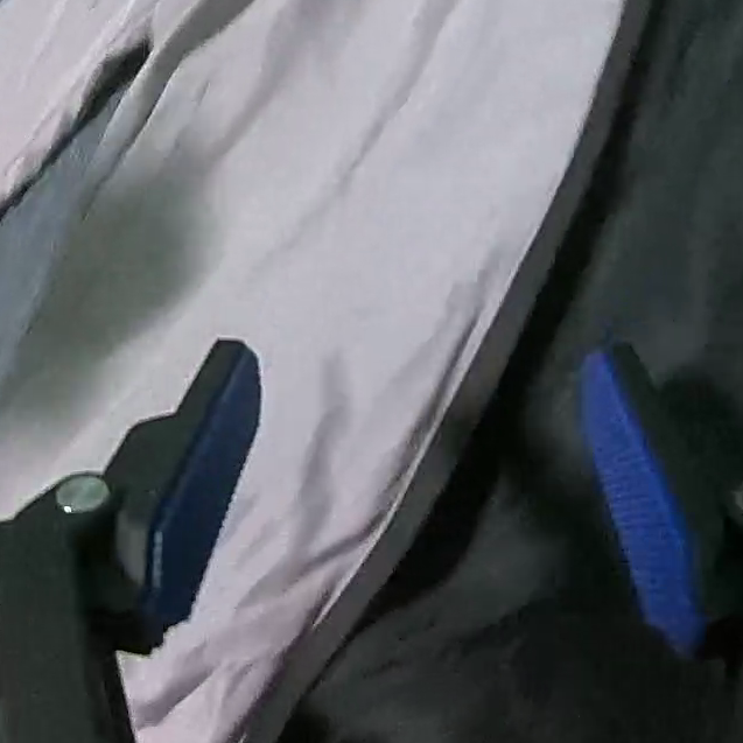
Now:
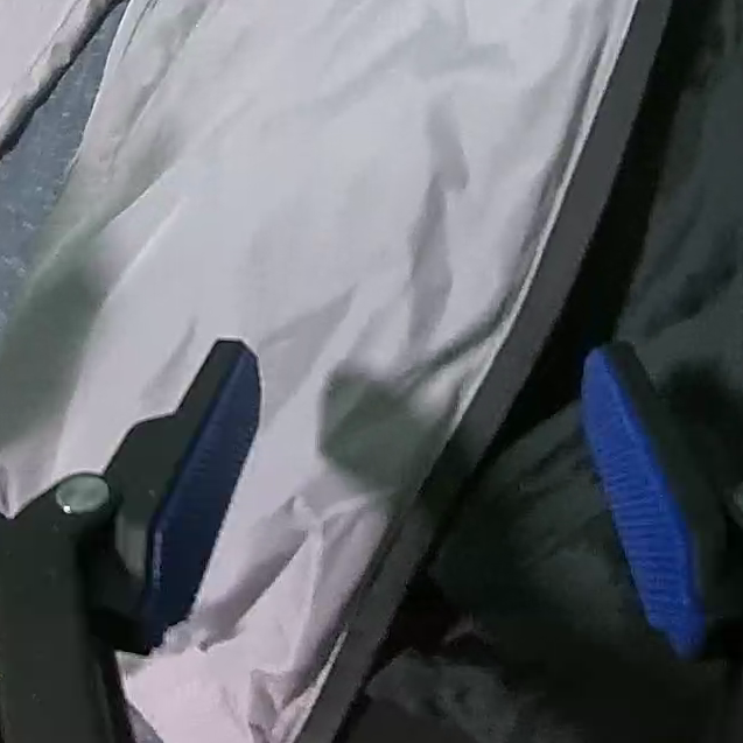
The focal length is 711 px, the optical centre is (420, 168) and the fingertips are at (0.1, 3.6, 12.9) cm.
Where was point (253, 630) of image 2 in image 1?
[174, 723]
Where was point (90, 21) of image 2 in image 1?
[60, 137]
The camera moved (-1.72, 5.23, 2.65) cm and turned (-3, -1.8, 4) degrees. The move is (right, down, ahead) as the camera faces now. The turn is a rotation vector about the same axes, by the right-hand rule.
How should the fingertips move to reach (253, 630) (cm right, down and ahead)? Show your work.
Same point in image 1: (174, 723)
Lens distortion: too large to triangulate
Depth by eye: about 14.1 cm
Right of the camera: about -4.0 cm
Down from the camera: about 11.1 cm
Offset = (right, down, depth) - fingertips = (-4.0, 11.1, 14.1) - (0.1, 3.6, 12.9) = (-4.1, 7.5, 1.2) cm
Between the fingers? no
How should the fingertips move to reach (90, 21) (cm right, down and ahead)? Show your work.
Same point in image 1: (60, 137)
Lens distortion: too large to triangulate
Depth by eye: about 31.2 cm
Right of the camera: about -16.0 cm
Down from the camera: about -7.1 cm
Offset = (right, down, depth) - fingertips = (-16.0, -7.1, 31.2) - (0.1, 3.6, 12.9) = (-16.1, -10.7, 18.3) cm
Between the fingers? no
